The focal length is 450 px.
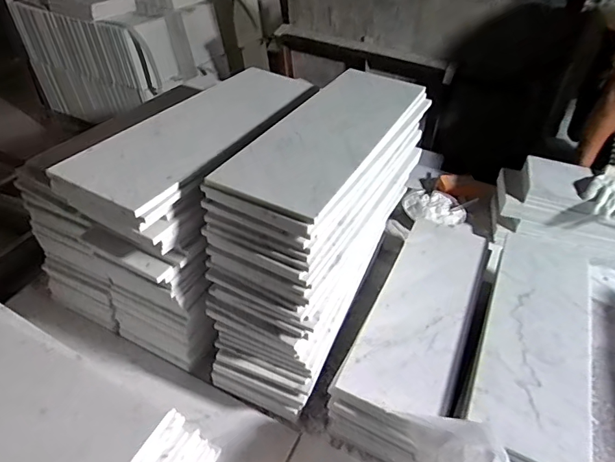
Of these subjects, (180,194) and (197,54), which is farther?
(197,54)

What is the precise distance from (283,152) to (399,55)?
1426 mm

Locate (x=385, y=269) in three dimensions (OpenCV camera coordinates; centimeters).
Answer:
(17.2, 8.6, 98.9)

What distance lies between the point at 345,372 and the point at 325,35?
178.4 centimetres

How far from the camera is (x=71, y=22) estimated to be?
7.666 feet

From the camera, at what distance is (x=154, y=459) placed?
538 millimetres

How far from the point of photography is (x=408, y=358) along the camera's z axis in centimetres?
68.5

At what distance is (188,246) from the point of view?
0.611 meters

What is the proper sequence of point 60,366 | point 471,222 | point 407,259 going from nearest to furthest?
point 60,366
point 407,259
point 471,222

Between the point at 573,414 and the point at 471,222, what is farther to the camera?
the point at 471,222

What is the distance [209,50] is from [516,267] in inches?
93.16

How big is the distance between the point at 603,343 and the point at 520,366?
1.082ft

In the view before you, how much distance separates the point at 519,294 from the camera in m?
0.777

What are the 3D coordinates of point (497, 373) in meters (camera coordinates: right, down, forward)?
(0.276, 0.207, 0.649)

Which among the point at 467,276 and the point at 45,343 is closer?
the point at 45,343

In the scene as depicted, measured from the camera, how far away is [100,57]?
93.51 inches

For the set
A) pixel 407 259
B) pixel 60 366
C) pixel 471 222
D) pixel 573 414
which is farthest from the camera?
pixel 471 222

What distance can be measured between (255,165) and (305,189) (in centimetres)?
7.9

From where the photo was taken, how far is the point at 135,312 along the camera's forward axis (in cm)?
73.8

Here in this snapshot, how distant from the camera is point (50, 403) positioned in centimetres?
48.1

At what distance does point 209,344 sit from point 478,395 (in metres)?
0.398

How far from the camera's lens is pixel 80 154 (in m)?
0.599

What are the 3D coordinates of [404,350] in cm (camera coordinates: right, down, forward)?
(15.1, 18.5, 69.4)
